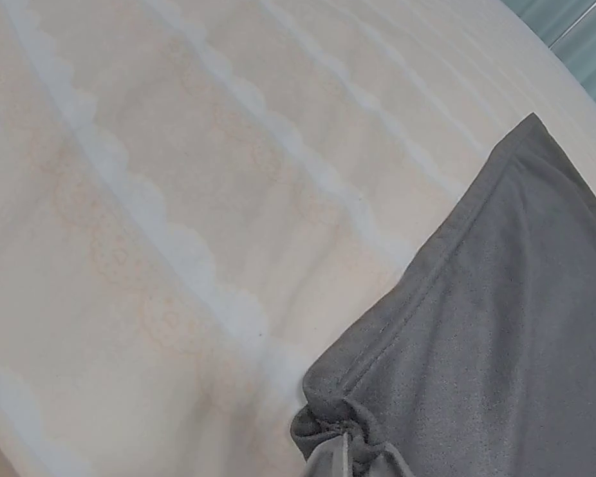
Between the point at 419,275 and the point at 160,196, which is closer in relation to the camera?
the point at 160,196

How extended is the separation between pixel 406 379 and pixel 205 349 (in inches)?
2.96

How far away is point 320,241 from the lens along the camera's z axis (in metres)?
0.142

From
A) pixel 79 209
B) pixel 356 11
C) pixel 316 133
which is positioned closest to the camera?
pixel 79 209

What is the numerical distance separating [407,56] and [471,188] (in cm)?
14.6

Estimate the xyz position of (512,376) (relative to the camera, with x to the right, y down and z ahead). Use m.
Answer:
(0.103, 0.066, 0.131)

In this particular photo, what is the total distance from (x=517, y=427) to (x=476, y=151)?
0.198 meters

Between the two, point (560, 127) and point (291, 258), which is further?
point (560, 127)

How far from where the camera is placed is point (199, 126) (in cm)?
15.0

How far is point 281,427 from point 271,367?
0.068 ft

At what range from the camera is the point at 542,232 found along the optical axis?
21.1 cm

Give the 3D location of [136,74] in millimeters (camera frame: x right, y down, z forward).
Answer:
(-80, -80, 152)

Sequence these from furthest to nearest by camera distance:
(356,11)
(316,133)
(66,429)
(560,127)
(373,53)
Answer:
(560,127) > (356,11) > (373,53) > (316,133) > (66,429)

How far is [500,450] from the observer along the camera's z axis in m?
0.111

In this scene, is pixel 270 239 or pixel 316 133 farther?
pixel 316 133

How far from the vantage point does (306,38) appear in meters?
0.219

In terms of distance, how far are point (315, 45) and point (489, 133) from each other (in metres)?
0.165

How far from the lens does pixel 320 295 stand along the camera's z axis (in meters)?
0.130

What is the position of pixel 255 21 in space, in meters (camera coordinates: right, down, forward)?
(-0.032, -0.146, 0.208)

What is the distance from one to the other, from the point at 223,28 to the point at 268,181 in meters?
0.118

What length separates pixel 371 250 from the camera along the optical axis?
0.489 ft

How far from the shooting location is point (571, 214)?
249 mm

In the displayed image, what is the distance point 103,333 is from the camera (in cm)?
9.9
